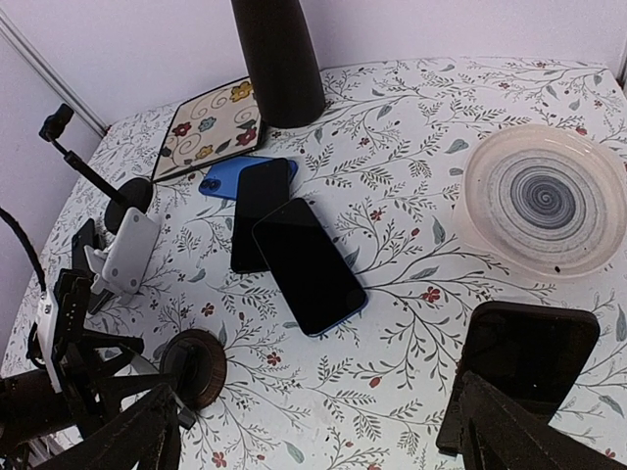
What width must the gripper clear to close on the black phone at 323,293, in inches? approx. 3 inches
The black phone at 323,293 — depth, in inches? approx. 13 inches
how far is it the black phone at 323,293 to the black cylinder at 279,54
Answer in inches. approx. 11 inches
Checking: how far is the black cylinder at 279,54 from my camera right now, in inches? approx. 14 inches
